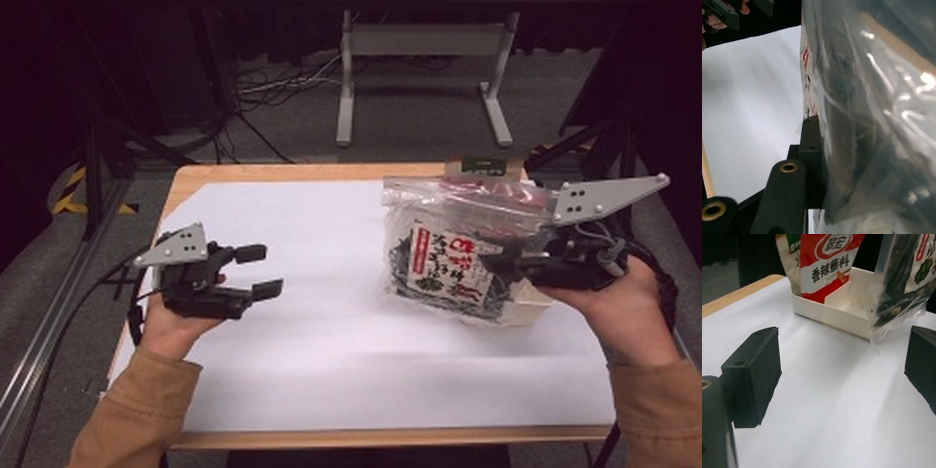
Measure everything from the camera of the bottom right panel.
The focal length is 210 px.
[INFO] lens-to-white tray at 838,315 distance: 42.2 cm.
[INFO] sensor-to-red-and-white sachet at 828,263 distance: 42.9 cm.
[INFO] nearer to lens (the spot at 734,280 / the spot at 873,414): The spot at 873,414.
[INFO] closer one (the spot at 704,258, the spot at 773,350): The spot at 773,350.
